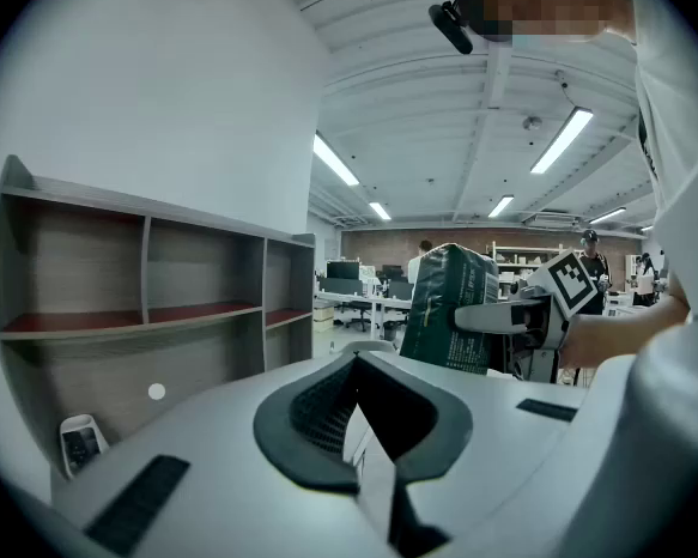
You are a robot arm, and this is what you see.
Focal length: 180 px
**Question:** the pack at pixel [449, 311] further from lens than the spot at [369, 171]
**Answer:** No

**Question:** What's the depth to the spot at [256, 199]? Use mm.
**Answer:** 600 mm

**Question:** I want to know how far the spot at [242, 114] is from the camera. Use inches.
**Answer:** 17.8 in

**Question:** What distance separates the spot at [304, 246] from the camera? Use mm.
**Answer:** 697 mm

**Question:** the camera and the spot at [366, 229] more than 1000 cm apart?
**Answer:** No

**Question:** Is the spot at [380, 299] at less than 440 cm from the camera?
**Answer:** Yes

